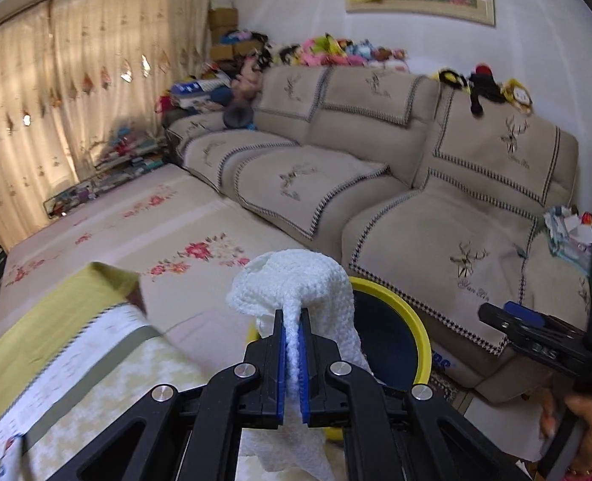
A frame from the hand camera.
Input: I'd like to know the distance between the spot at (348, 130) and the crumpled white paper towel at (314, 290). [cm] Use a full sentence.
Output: Between the spot at (348, 130) and the crumpled white paper towel at (314, 290), the distance is 140.2 centimetres.
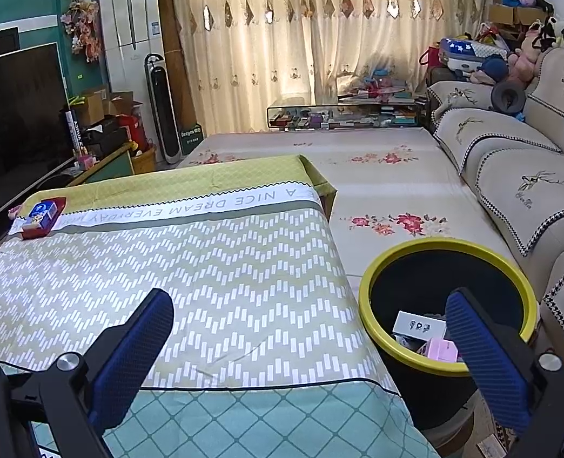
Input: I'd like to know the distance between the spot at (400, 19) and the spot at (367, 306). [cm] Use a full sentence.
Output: Between the spot at (400, 19) and the spot at (367, 306), the distance is 272.0 centimetres.
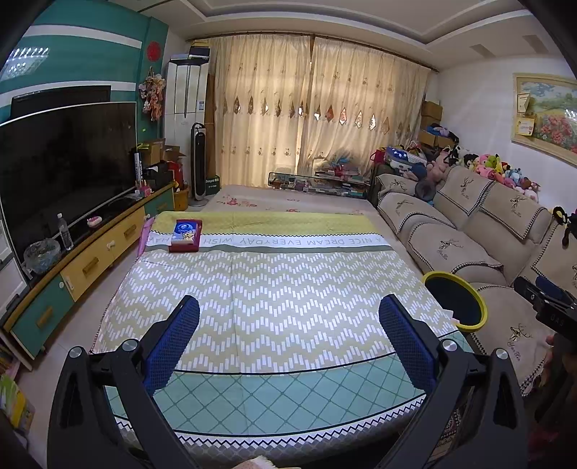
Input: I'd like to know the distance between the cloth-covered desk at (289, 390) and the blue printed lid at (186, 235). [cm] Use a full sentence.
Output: Between the cloth-covered desk at (289, 390) and the blue printed lid at (186, 235), the distance is 35.9 centimetres.
